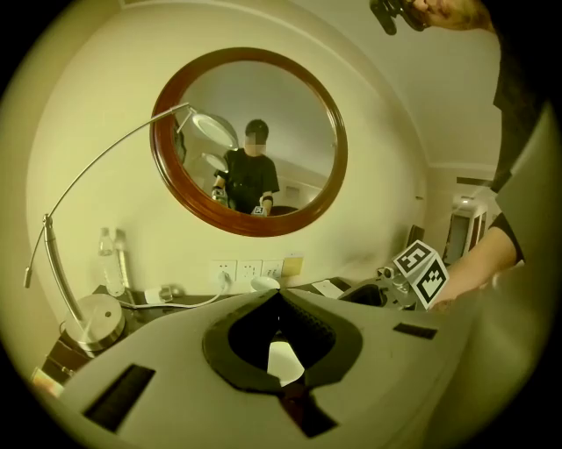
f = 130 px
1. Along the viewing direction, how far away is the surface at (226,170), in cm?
I'd estimate 38.4cm.
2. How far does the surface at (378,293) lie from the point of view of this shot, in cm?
Looks like 18.9cm.
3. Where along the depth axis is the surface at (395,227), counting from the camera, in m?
About 1.094m from the camera.
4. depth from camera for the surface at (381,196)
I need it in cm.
Roughly 83.7cm.
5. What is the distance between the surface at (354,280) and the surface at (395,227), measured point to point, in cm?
Roughly 78.0cm.
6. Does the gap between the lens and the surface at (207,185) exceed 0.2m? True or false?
True
